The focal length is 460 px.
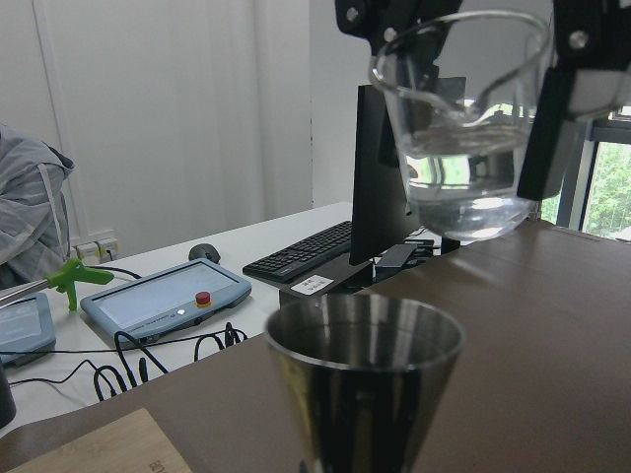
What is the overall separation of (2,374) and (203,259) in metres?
0.518

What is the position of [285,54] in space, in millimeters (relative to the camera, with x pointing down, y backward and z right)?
(-893, -2218, -149)

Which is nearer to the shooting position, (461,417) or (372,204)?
(461,417)

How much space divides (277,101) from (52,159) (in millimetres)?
1360

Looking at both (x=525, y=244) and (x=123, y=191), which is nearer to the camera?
(x=525, y=244)

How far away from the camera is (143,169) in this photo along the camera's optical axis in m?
2.451

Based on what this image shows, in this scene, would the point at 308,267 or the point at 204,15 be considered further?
the point at 204,15

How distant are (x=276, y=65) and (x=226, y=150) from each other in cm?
62.6

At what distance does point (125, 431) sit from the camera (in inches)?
19.06

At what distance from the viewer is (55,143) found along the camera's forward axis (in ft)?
7.061

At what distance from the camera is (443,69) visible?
0.454ft

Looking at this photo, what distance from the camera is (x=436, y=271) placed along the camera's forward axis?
2.899 ft

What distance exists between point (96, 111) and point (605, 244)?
2196 millimetres

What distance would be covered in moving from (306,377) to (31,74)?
242.4 centimetres

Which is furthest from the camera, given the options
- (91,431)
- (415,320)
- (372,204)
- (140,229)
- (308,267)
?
(140,229)

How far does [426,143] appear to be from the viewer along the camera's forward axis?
0.465 ft

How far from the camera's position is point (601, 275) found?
85.3 centimetres

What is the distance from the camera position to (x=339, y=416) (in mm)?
92

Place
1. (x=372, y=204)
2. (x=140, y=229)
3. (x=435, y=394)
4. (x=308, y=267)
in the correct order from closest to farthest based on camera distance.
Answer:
(x=435, y=394)
(x=372, y=204)
(x=308, y=267)
(x=140, y=229)

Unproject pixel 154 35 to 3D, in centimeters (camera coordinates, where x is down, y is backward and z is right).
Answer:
(-103.0, -231.9, -81.9)

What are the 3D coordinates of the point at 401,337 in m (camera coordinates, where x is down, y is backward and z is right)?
(0.027, -0.125, 0.023)

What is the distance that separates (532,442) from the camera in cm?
48.3

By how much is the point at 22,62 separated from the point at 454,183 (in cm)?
238.9
